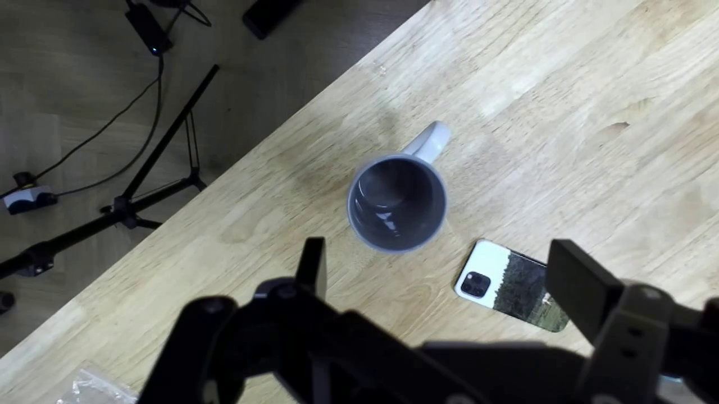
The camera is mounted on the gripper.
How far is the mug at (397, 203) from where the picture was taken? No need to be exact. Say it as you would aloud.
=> Four hundred sixty-five millimetres
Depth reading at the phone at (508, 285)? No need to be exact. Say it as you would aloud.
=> Four hundred eighty-nine millimetres
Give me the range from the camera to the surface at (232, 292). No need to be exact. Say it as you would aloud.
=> Four hundred eighty-nine millimetres
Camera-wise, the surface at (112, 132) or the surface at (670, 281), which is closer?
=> The surface at (670, 281)
